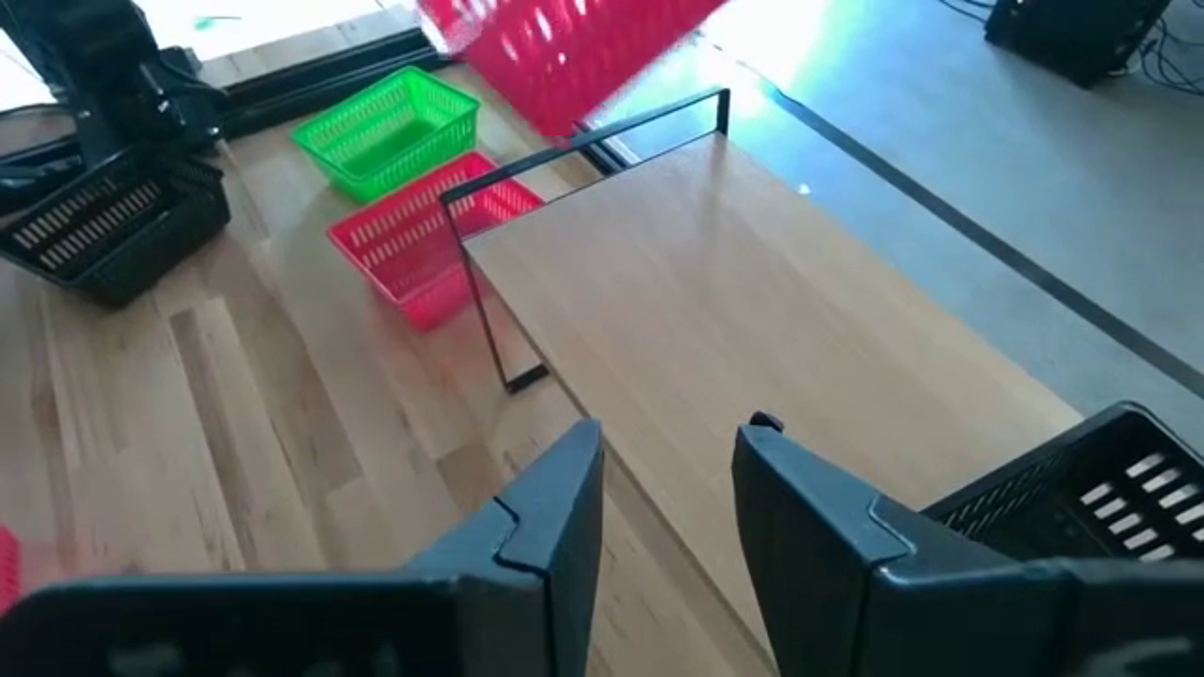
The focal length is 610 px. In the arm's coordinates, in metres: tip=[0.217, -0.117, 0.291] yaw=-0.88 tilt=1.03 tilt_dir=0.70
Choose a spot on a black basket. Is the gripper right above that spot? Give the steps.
Black basket: at (1129, 499)
Spot straight below the gripper: below the picture
Error right in the picture ≈ 0.190 m
Error up in the picture ≈ 0.045 m
Picture right, in the arm's axes = (cos(yaw), sin(yaw)) = (cos(-0.88), sin(-0.88)) = (0.637, -0.771)
Picture up, in the arm's axes = (-sin(yaw), cos(yaw)) = (0.771, 0.637)
Move = error right × picture right + error up × picture up = 0.190 × (0.637, -0.771) + 0.045 × (0.771, 0.637) = (0.156, -0.118) m
Target = tip + move = (0.217, -0.117) + (0.156, -0.118) = (0.373, -0.235) m
Length of the move = √(0.156² + (-0.118)²) = 0.196 m
Lined up (within 0.02 m)? 0.196 ≥ 0.02, so no
